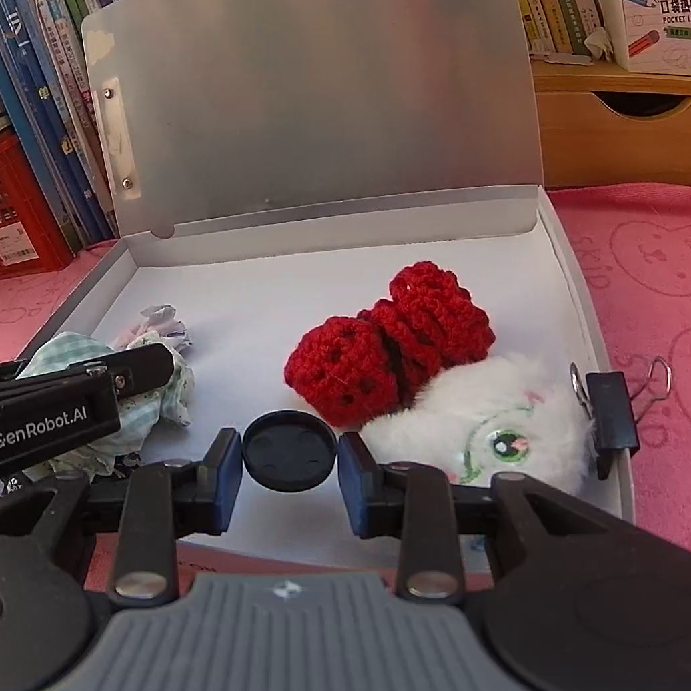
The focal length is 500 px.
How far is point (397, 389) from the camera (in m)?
0.189
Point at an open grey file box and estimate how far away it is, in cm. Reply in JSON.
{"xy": [585, 297], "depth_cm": 18.0}
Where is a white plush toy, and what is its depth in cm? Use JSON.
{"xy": [495, 425], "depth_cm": 14.1}
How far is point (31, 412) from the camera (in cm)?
12.2
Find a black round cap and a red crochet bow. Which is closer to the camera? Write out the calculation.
Black round cap: at (289, 451), depth ~ 14.3 cm
Red crochet bow: at (388, 344), depth ~ 19.1 cm
Compare the depths: 14.3 < 19.1
Answer: black round cap
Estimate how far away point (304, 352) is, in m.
0.201
